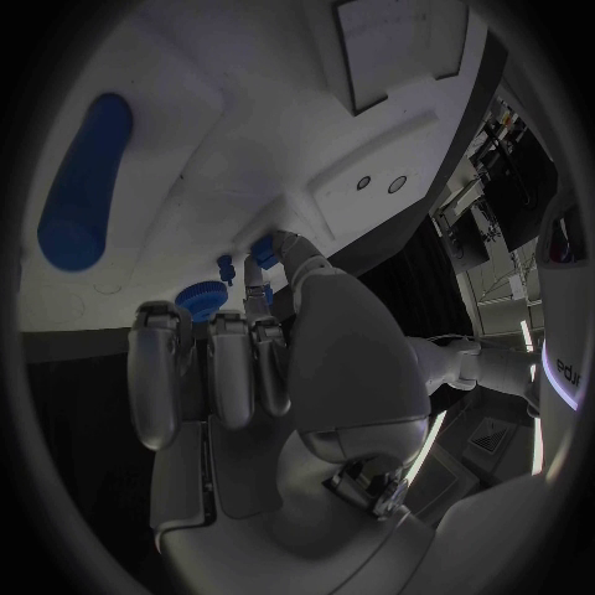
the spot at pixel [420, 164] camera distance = 0.12 m.
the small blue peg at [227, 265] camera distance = 0.14 m.
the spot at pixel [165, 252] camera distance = 0.09 m.
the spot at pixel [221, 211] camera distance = 0.09 m.
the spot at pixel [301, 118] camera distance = 0.06 m.
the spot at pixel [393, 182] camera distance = 0.13 m.
